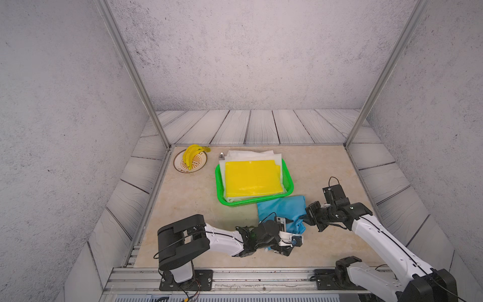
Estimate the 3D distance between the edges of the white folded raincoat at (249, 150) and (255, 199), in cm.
26.7
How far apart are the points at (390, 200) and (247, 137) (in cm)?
82.7
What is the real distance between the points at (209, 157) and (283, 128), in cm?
49.1
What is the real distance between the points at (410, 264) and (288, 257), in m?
0.466
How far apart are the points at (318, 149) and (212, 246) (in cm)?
94.9
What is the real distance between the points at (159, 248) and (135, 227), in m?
0.594
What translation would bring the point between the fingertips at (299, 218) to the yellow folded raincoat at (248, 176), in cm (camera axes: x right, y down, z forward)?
-21.3, -16.0, 15.7
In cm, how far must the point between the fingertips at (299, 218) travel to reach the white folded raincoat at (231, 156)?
45.5
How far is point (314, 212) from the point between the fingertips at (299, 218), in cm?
10.4
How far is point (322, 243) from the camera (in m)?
0.841
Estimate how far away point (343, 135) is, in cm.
122.7
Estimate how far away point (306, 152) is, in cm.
120.5
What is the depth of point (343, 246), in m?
0.834
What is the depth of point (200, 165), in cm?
112.2
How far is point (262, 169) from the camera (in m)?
1.001
